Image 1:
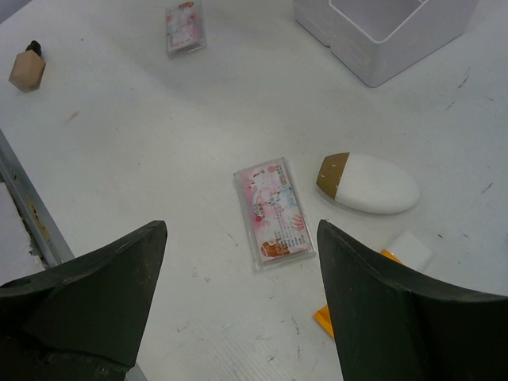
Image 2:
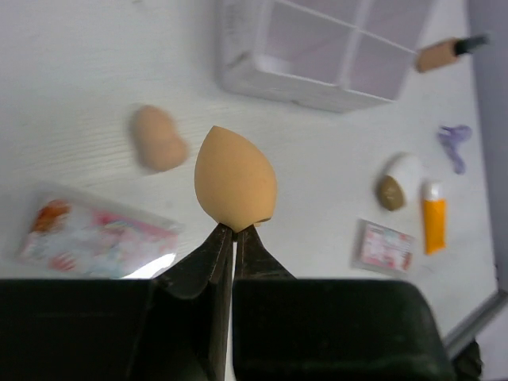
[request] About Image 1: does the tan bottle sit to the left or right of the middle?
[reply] Left
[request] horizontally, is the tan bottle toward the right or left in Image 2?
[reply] Right
